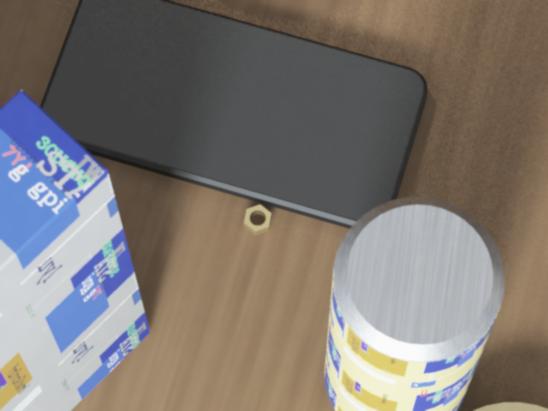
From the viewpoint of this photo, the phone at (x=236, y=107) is 73.1 centimeters away.
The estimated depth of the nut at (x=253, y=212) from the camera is 72.3 centimeters.
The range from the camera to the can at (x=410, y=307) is 57.5 centimeters.
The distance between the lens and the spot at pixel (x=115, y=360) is 69.8 centimeters.
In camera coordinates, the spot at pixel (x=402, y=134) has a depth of 72.7 centimeters.
